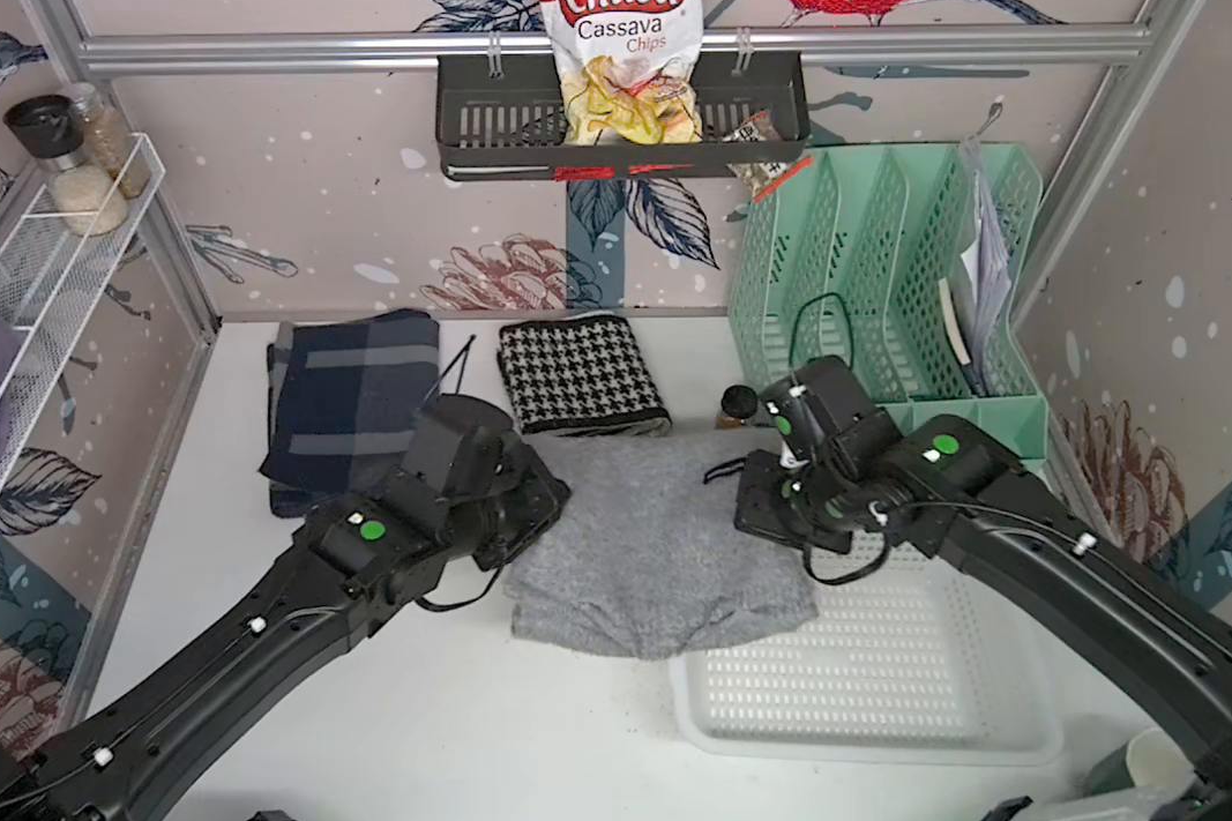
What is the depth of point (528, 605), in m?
0.736
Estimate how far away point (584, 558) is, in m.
0.740
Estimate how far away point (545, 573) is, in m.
0.721
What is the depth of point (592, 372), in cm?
111.2
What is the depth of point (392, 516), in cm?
57.6
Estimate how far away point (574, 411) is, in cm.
106.8
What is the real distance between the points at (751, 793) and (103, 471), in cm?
83.0
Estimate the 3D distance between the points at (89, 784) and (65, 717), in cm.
62.1
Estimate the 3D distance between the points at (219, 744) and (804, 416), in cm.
42.6
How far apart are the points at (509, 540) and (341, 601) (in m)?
0.195
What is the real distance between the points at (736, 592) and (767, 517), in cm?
9.5
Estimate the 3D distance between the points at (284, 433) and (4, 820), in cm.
67.4
